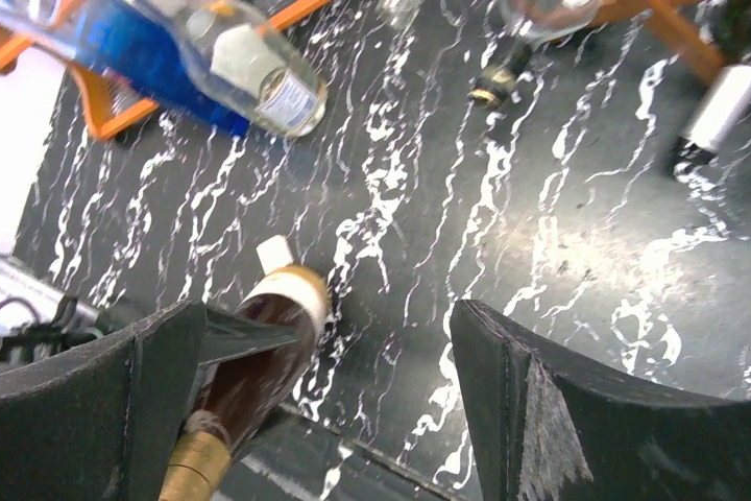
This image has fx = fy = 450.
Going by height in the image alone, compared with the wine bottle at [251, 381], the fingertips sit higher.
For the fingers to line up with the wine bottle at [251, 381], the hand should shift 5 centimetres left.
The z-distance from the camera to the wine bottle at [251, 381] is 28 centimetres.
